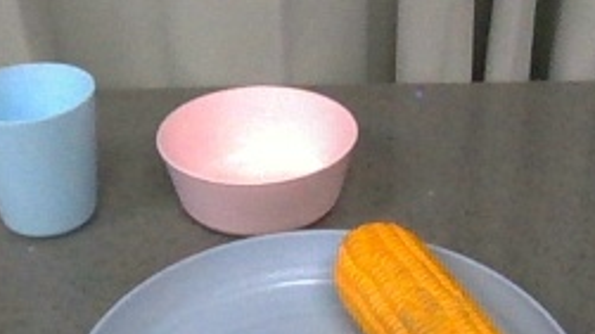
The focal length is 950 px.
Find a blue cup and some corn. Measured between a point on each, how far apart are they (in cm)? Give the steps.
Blue cup: at (15, 100), depth ≈ 56.1 cm
Corn: at (432, 332), depth ≈ 40.7 cm
Gap across the image ≈ 25.8 cm
Depth gap = 56.1 - 40.7 = 15.4 cm
Distance = √(gap across the image² + depth gap²) = √(25.8² + 15.4²) = 30.0 cm
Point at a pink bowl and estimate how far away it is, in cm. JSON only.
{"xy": [259, 155], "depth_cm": 61.2}
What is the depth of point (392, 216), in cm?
57.1
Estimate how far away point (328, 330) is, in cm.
47.1
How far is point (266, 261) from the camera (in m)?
0.494
